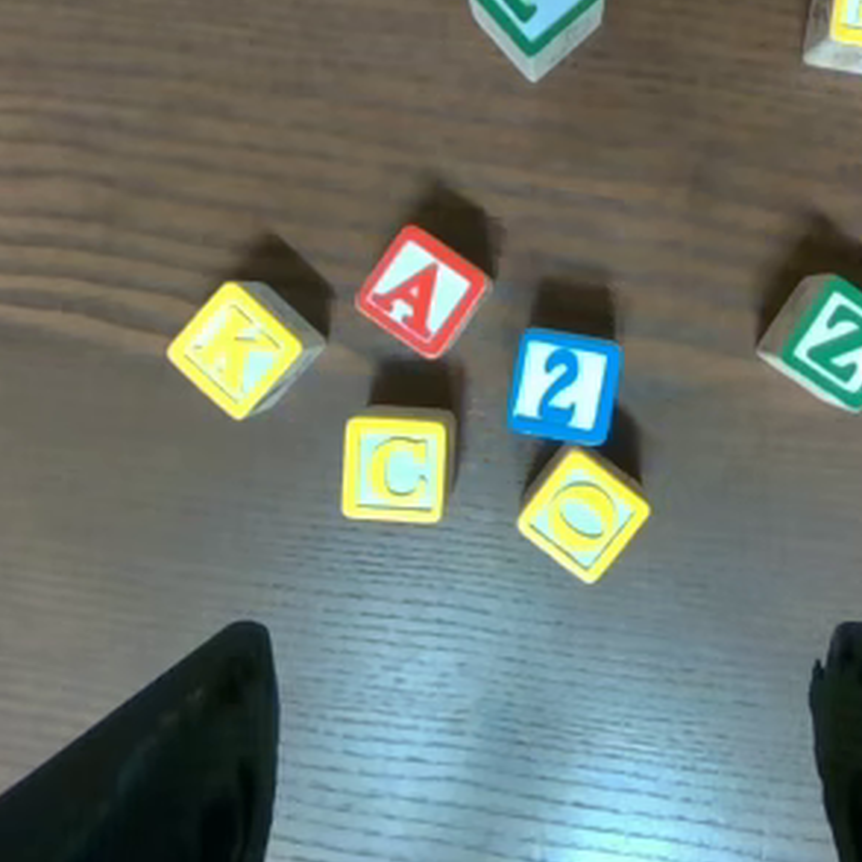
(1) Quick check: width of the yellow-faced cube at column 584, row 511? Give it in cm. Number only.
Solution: 3.1
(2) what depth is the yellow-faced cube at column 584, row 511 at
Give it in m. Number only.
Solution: 0.279
